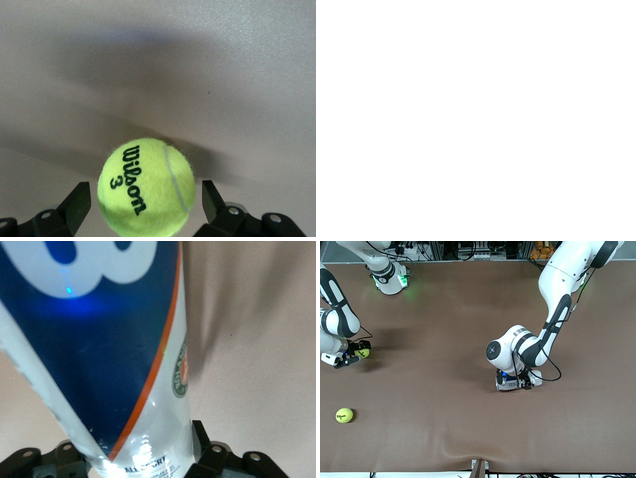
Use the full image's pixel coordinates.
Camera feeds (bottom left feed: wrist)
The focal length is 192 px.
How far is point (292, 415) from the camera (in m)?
0.215
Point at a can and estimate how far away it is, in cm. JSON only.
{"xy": [124, 354], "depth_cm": 7.3}
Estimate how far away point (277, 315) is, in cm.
13.8
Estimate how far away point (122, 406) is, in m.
0.084
